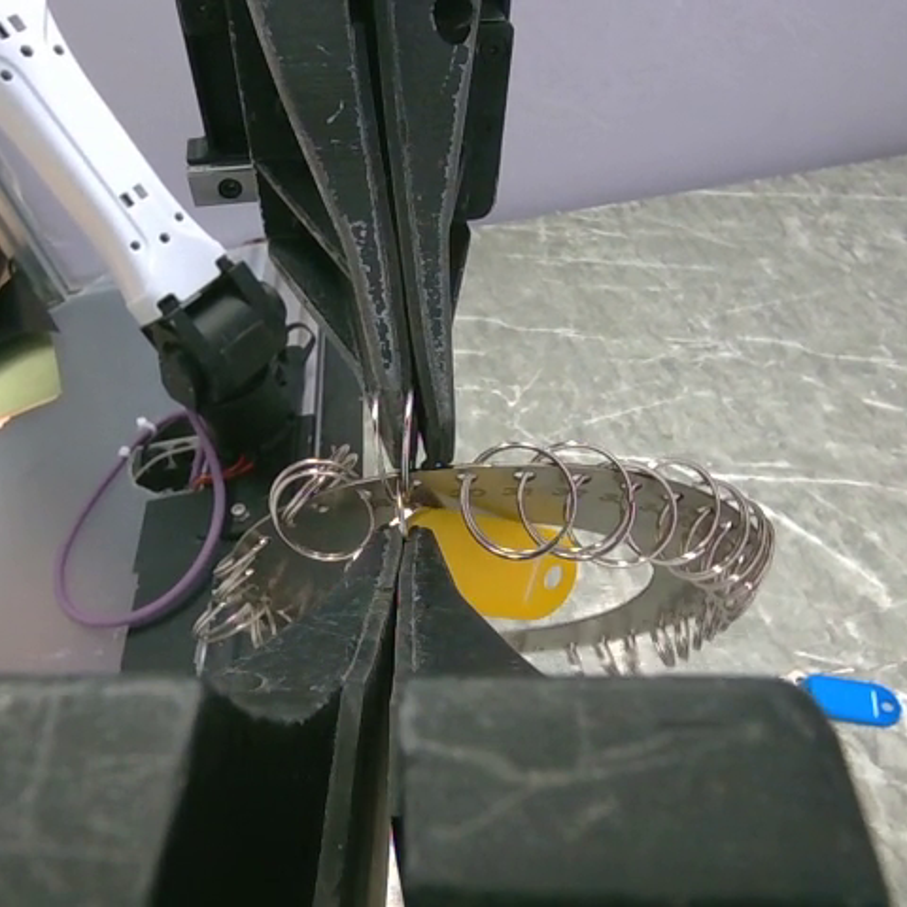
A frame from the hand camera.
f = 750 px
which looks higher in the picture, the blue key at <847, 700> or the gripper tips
the gripper tips
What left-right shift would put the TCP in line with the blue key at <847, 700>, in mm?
225mm to the right
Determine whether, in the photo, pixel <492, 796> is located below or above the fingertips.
below
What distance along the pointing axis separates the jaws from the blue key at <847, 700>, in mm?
68mm
